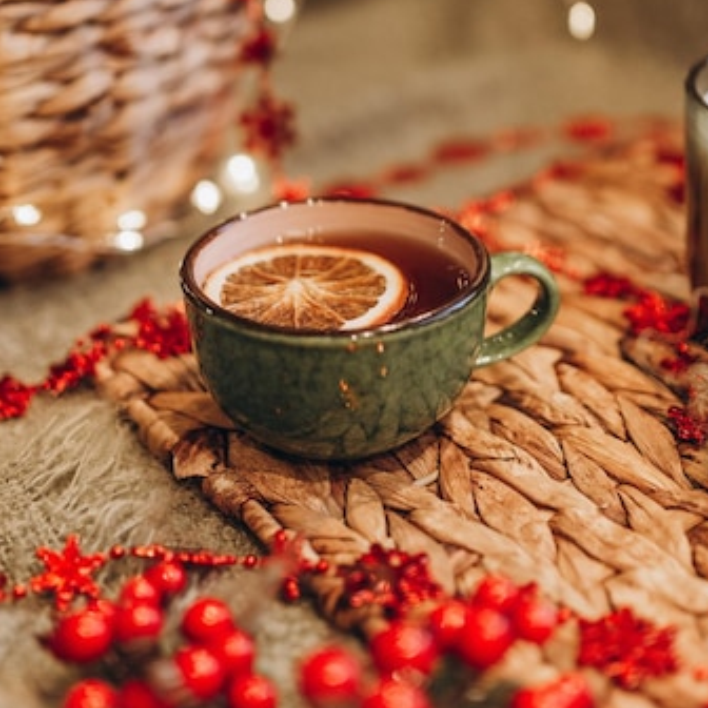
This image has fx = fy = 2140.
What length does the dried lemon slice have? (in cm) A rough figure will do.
It measures roughly 6 centimeters.
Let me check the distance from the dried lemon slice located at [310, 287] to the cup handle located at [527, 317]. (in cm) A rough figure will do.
Roughly 8 centimeters.
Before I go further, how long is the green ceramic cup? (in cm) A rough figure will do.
Around 11 centimeters, longest side.
